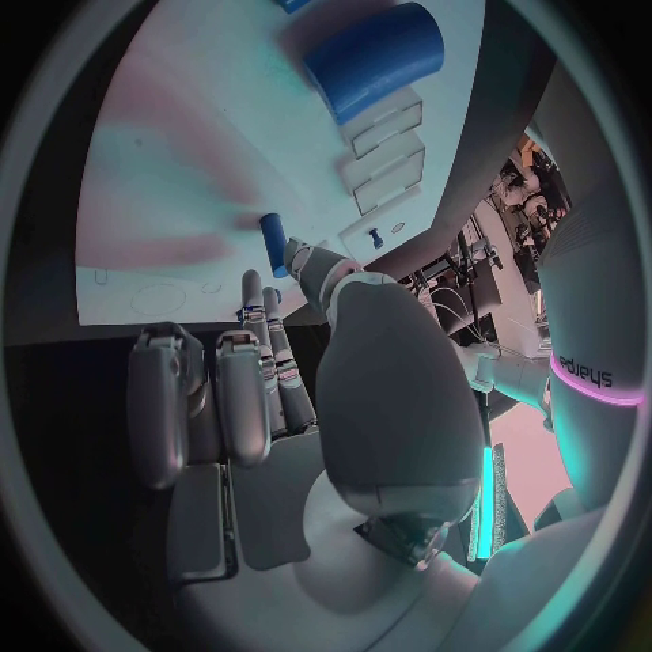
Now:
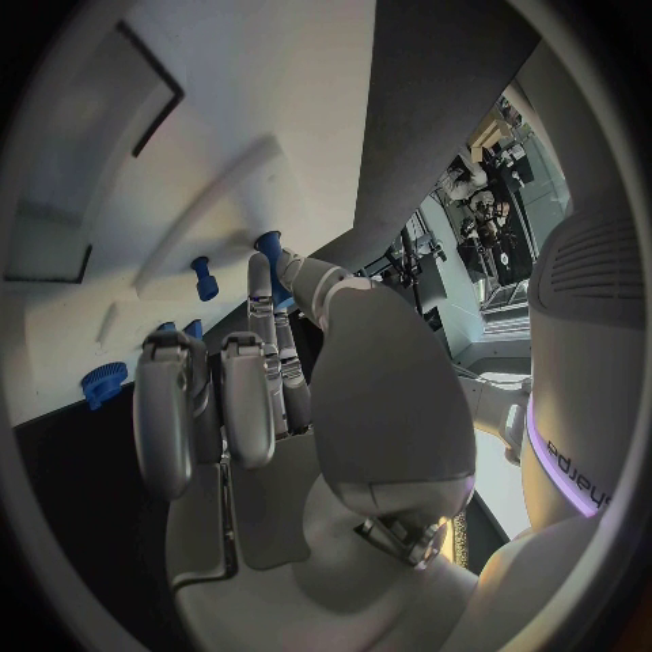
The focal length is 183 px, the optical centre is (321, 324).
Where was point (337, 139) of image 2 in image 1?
[435, 184]
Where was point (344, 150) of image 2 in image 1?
[436, 188]
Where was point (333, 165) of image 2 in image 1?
[431, 194]
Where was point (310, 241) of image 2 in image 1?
[408, 233]
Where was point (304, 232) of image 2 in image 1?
[409, 227]
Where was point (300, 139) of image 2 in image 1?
[424, 185]
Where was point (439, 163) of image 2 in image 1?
[483, 186]
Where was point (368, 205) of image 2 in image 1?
[440, 214]
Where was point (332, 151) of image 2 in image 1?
[432, 189]
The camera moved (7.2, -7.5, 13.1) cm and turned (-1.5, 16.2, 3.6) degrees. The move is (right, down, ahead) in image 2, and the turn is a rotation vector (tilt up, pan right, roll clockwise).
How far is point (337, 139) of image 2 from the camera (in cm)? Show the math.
In image 1: (435, 184)
Lens distortion: too large to triangulate
Depth ~ 8.3 cm
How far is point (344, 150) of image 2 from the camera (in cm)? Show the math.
In image 1: (436, 188)
Lens distortion: too large to triangulate
Depth ~ 9.3 cm
